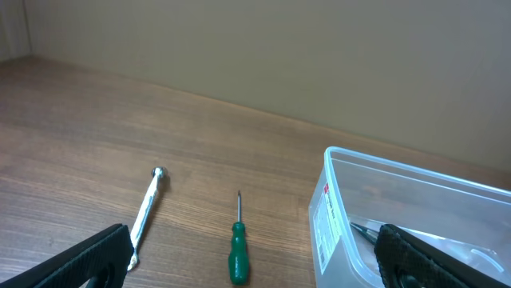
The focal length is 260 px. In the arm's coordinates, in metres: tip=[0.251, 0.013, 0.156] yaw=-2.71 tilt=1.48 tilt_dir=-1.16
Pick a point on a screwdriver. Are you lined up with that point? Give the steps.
Screwdriver: at (238, 256)
Where the gripper would land if lowered vertically: below the image
Error right in the image ≈ 0.020 m
Error up in the image ≈ 0.101 m
Image right, in the arm's axes = (cos(yaw), sin(yaw)) = (cos(-2.71), sin(-2.71)) = (-0.908, -0.418)
Image up, in the arm's axes = (-sin(yaw), cos(yaw)) = (0.418, -0.908)
Move = error right × image right + error up × image up = 0.020 × (-0.908, -0.418) + 0.101 × (0.418, -0.908) = (0.024, -0.100) m
New position = tip + move = (0.251, 0.013) + (0.024, -0.100) = (0.275, -0.087) m
Length of the move = √(0.024² + (-0.100)²) = 0.103 m
Lined up (within 0.02 m)? 0.103 ≥ 0.02, so no
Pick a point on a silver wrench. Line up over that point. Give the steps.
Silver wrench: at (160, 173)
Where the gripper would land if lowered vertically: below the image
Error right in the image ≈ -0.089 m
Error up in the image ≈ 0.203 m
Image right, in the arm's axes = (cos(yaw), sin(yaw)) = (cos(-2.71), sin(-2.71)) = (-0.908, -0.418)
Image up, in the arm's axes = (-sin(yaw), cos(yaw)) = (0.418, -0.908)
Move = error right × image right + error up × image up = -0.089 × (-0.908, -0.418) + 0.203 × (0.418, -0.908) = (0.166, -0.147) m
New position = tip + move = (0.251, 0.013) + (0.166, -0.147) = (0.417, -0.134) m
Length of the move = √(0.166² + (-0.147)²) = 0.222 m
Lined up to begin with (within 0.02 m)? 0.222 ≥ 0.02, so no
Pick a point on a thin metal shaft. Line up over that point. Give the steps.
Thin metal shaft: at (238, 215)
Where the gripper would land if lowered vertically: below the image
Error right in the image ≈ 0.018 m
Error up in the image ≈ 0.168 m
Image right, in the arm's axes = (cos(yaw), sin(yaw)) = (cos(-2.71), sin(-2.71)) = (-0.908, -0.418)
Image up, in the arm's axes = (-sin(yaw), cos(yaw)) = (0.418, -0.908)
Move = error right × image right + error up × image up = 0.018 × (-0.908, -0.418) + 0.168 × (0.418, -0.908) = (0.054, -0.160) m
New position = tip + move = (0.251, 0.013) + (0.054, -0.160) = (0.305, -0.147) m
Length of the move = √(0.054² + (-0.160)²) = 0.169 m
Lined up to begin with (within 0.02 m)? 0.169 ≥ 0.02, so no
